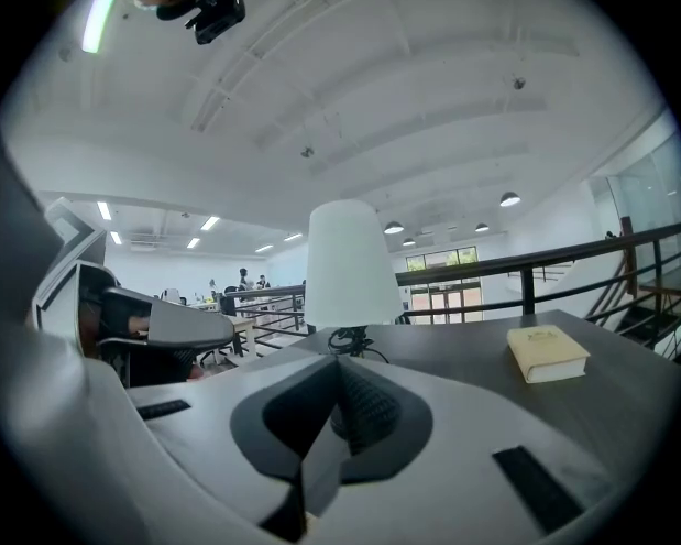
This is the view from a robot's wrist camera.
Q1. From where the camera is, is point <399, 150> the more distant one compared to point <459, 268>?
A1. Yes.

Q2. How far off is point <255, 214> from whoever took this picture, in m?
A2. 2.66m.

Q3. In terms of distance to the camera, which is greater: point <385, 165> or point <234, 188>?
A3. Point <385, 165>.

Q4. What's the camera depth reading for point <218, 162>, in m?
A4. 1.94m.

